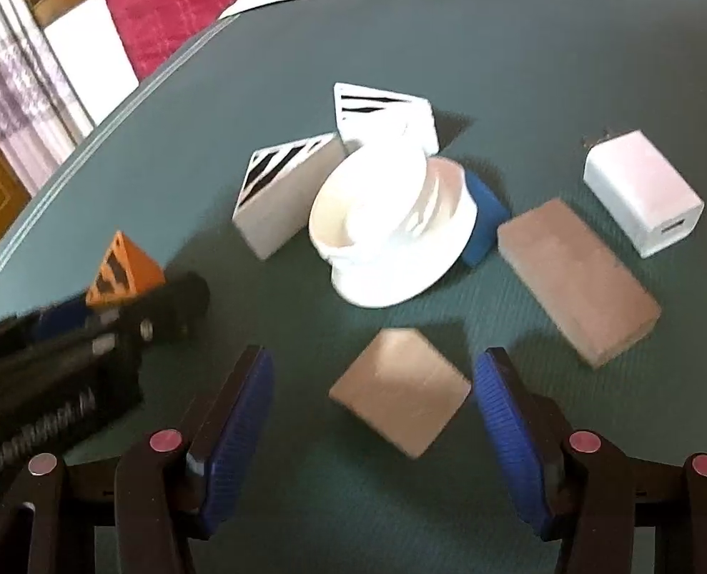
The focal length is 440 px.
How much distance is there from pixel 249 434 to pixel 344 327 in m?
0.07

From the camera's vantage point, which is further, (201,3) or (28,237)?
(201,3)

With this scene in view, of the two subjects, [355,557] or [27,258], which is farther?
[27,258]

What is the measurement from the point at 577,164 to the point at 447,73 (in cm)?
11.1

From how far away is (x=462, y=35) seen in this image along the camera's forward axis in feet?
0.88

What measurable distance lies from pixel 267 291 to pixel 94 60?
1748 mm

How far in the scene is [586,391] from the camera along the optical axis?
12.0 centimetres

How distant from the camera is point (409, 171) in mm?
141

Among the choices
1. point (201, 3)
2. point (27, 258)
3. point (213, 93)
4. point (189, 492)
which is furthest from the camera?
point (201, 3)

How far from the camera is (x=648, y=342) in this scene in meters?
0.12

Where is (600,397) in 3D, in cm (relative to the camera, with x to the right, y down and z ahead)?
(7.5, 3.6, 11.8)

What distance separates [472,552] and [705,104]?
0.781 ft

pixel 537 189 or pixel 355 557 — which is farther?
pixel 537 189

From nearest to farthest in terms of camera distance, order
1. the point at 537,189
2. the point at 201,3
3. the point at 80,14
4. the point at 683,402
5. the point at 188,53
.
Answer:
the point at 683,402, the point at 537,189, the point at 188,53, the point at 201,3, the point at 80,14

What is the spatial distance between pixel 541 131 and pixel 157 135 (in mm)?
282

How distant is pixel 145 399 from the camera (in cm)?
16.9

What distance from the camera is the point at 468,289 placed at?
0.15m

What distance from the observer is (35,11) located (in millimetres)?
1208

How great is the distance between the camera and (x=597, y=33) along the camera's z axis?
0.23 meters

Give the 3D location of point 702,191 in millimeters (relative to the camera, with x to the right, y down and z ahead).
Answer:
(148, -36, 141)

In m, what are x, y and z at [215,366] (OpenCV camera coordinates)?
(-0.055, 0.032, 0.169)

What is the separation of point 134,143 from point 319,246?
10.40 inches

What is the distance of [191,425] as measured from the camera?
84 millimetres
